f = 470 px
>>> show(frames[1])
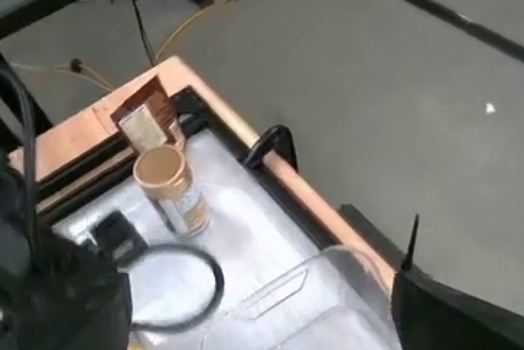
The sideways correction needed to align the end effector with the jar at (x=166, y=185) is 6.7 cm to the left.
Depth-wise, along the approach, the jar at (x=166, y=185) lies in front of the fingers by 38.4 cm.
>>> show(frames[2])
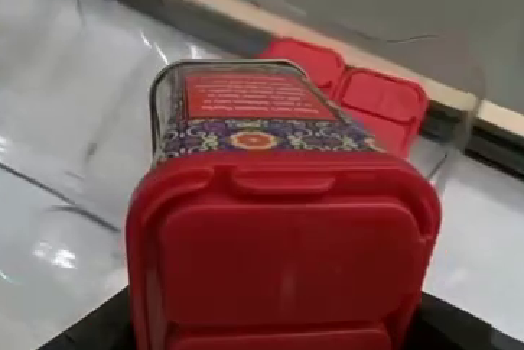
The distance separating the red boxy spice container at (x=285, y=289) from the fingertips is 3.8 cm.
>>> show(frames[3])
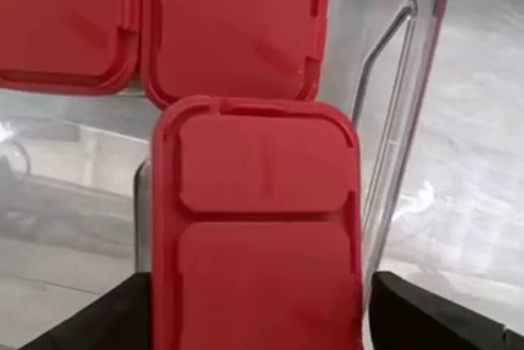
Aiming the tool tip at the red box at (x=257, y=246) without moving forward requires 0.2 cm to the left and 1.3 cm up.
